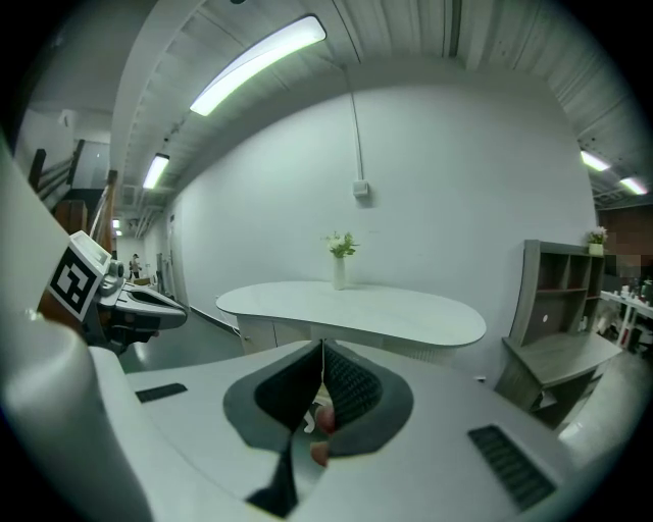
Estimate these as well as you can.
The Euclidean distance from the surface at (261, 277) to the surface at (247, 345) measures 72.0 centimeters.
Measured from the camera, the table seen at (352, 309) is 58.8 centimeters away.
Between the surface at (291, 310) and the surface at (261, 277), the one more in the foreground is the surface at (291, 310).
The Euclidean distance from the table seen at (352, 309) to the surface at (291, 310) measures 24.3 centimeters.
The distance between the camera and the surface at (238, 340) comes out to 154.0 centimeters.
